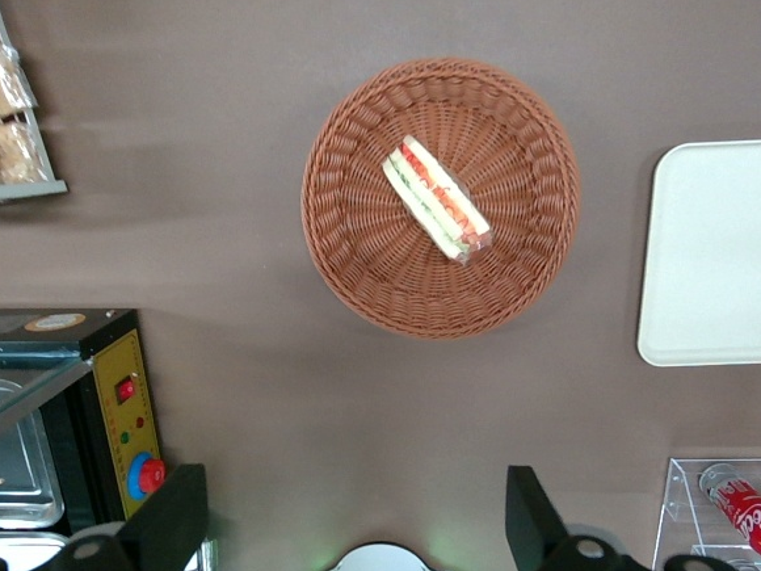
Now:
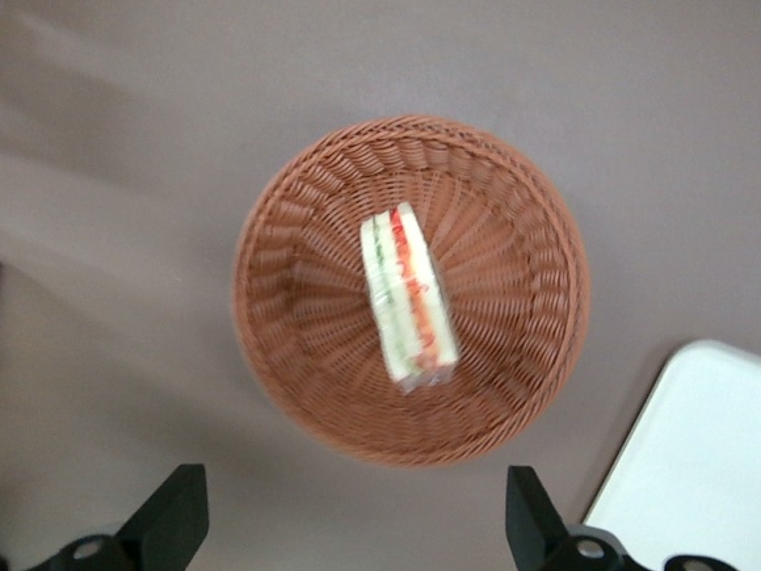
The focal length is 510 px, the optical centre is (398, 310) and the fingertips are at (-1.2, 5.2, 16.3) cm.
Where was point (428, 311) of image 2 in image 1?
[456, 203]
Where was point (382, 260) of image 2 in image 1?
[408, 183]
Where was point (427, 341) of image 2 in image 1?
[463, 223]
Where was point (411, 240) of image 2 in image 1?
[423, 160]
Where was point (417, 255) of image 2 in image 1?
[432, 168]
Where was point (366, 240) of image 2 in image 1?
[391, 175]
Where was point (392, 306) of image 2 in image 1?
[429, 210]
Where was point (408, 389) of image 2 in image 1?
[464, 260]
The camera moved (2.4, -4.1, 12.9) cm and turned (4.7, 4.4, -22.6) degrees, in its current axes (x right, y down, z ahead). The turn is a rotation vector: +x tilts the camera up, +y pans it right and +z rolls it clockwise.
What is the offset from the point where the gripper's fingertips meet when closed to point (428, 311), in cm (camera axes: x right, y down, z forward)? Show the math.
In image 1: (456, 203)
Lens distortion: small
With the camera's turn undone = (456, 203) rotated by (-4.7, -4.4, 22.6) degrees = (445, 268)
Shift in y = 268 - 311 = -43 px
Pixels from centre = 268 - 310 = -42 px
Depth = (focal length × move down - pixels from centre × move ahead) / shift = (510 × (-4.1) - (-42) × 12.9) / (-43) = (-2091 - (-541.8)) / (-43) = -1549.2 / (-43) = 36.0 cm
Right of the camera = (x - centre x) × depth / focal length = (428 - 398) × 36.0 / 510 = 2.1 cm
Down from the camera = (y - centre y) × depth / focal length = (311 - 310) × 36.0 / 510 = 0.1 cm
Offset = (right, down, depth) - fingertips = (2.1, 0.1, 36.0) - (-1.2, 5.2, 16.3) = (3.3, -5.1, 19.7) cm
Would the fingertips close on that exact spot? no
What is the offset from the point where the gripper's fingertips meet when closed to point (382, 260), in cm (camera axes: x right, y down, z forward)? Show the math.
In image 1: (408, 183)
Lens distortion: small
With the camera's turn undone = (408, 183) rotated by (-4.7, -4.4, 22.6) degrees = (409, 232)
Shift in y = 232 - 260 = -28 px
Pixels from centre = 232 - 310 = -78 px
Depth = (focal length × move down - pixels from centre × move ahead) / shift = (510 × (-4.1) - (-78) × 12.9) / (-28) = (-2091 - (-1006.2)) / (-28) = -1084.8 / (-28) = 38.7 cm
Right of the camera = (x - centre x) × depth / focal length = (382 - 398) × 38.7 / 510 = -1.2 cm
Down from the camera = (y - centre y) × depth / focal length = (260 - 310) × 38.7 / 510 = -3.8 cm
Offset = (right, down, depth) - fingertips = (-1.2, -3.8, 38.7) - (-1.2, 5.2, 16.3) = (0.0, -9.0, 22.4) cm
Would the fingertips close on that exact spot? no
